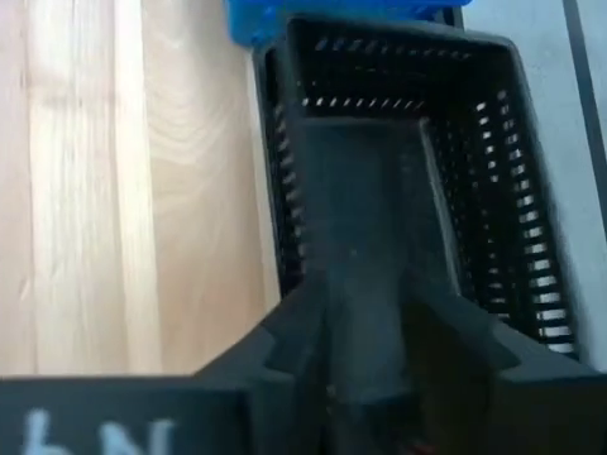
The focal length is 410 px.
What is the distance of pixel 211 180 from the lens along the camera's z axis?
0.627 ft

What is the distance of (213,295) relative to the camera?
18.4 cm

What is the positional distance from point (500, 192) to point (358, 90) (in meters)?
0.082

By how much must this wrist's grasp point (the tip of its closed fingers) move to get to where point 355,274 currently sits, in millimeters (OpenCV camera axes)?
(9, 4, 89)

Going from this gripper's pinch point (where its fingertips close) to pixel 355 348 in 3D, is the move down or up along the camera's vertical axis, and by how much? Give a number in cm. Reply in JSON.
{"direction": "down", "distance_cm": 3.8}

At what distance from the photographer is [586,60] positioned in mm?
1088

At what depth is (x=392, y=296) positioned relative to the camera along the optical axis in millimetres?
201

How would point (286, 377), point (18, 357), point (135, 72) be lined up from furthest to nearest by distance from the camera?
point (135, 72) → point (18, 357) → point (286, 377)

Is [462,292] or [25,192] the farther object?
[462,292]

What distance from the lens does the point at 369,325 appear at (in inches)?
7.66

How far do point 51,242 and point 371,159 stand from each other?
0.492 feet

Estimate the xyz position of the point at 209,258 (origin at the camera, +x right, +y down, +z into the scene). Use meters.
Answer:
(-0.042, 0.014, 0.186)

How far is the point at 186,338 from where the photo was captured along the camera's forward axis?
0.586ft

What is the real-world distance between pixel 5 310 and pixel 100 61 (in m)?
0.113

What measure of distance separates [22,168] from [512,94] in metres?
0.212

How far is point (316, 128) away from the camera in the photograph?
20.5 centimetres

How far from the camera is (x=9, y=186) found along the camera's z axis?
6.79 inches

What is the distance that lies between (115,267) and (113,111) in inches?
2.72

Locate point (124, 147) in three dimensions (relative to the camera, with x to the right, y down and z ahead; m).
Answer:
(-0.078, -0.035, 0.184)

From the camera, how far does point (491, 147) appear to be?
7.48 inches

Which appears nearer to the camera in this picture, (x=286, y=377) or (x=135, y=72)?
(x=286, y=377)

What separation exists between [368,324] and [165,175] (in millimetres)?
116

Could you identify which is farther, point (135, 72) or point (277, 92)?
point (135, 72)

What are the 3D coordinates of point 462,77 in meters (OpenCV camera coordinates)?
(0.077, -0.073, 0.194)

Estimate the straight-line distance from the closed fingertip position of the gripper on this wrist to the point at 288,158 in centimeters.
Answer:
6.7

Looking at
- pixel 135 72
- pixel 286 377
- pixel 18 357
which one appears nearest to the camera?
pixel 286 377

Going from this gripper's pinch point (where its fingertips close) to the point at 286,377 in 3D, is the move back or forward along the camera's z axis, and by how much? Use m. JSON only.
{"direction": "back", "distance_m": 0.049}
